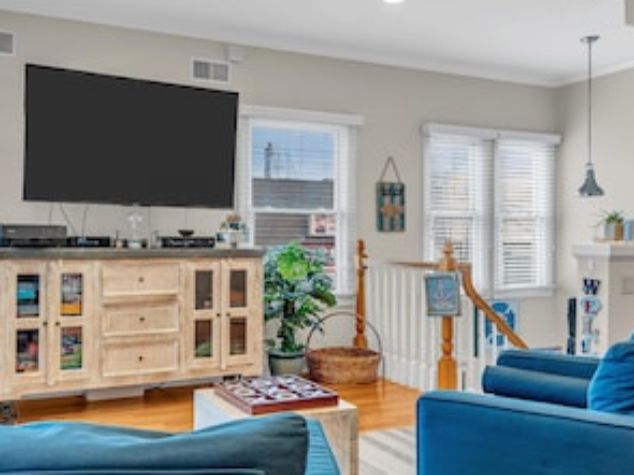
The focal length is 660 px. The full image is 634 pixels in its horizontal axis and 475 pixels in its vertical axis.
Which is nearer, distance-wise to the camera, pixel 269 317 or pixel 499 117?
pixel 269 317

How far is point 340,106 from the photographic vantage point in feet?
18.6

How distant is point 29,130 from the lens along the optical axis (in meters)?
3.96

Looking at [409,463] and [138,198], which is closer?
[409,463]

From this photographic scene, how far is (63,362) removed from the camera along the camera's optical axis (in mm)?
3964

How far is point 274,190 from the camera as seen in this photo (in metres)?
5.40

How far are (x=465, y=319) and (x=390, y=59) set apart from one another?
2.49m

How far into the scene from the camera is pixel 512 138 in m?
6.68

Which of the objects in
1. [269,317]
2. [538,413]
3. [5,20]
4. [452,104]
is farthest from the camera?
[452,104]

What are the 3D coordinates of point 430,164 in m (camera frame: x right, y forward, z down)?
(1.01, 6.26, -0.67)

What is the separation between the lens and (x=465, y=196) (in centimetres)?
650

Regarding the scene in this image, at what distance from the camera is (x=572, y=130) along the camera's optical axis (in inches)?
270

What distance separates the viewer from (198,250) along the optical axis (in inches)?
175

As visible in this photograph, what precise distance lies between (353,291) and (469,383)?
56.0 inches

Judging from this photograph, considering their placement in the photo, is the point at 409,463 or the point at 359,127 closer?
the point at 409,463

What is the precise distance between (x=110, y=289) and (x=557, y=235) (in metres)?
4.71

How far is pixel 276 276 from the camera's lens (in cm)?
503

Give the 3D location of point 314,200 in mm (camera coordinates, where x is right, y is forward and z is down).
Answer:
(-39, 5594, -307)

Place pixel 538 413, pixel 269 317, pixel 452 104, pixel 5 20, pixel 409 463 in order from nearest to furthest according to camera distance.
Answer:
pixel 538 413, pixel 409 463, pixel 5 20, pixel 269 317, pixel 452 104

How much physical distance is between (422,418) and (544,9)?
373 centimetres

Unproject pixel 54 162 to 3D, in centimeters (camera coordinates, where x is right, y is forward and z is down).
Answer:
(-169, 408, -48)

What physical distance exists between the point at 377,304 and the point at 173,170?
6.67 ft

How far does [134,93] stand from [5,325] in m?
1.72
